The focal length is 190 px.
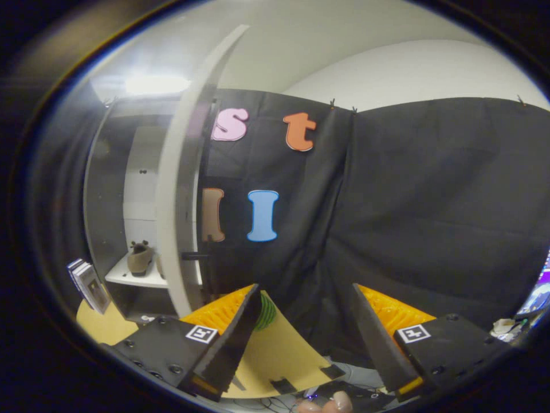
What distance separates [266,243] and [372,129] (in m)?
0.833

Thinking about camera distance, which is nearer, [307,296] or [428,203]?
[428,203]

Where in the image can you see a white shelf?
(128, 279)

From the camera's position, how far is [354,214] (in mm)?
803

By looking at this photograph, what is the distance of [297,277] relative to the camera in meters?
0.996

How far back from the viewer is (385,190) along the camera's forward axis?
0.667 m

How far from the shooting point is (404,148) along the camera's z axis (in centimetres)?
59.5

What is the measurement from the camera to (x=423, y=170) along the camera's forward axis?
0.518 metres

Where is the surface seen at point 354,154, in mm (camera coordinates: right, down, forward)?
(383, -307, 843)

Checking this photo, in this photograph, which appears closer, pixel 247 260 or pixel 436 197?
pixel 436 197

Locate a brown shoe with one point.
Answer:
(140, 258)

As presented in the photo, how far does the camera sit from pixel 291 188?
89.6 centimetres

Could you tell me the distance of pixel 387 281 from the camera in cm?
60.6

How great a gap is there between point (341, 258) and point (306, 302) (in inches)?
18.40

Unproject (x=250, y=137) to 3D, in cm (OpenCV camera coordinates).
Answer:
(-12.6, -36.5, 82.0)

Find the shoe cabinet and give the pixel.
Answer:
[113,189]

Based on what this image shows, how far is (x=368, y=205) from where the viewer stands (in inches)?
29.22

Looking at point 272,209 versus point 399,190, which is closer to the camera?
point 399,190

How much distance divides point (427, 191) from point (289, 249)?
2.315ft

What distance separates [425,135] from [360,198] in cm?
44.2
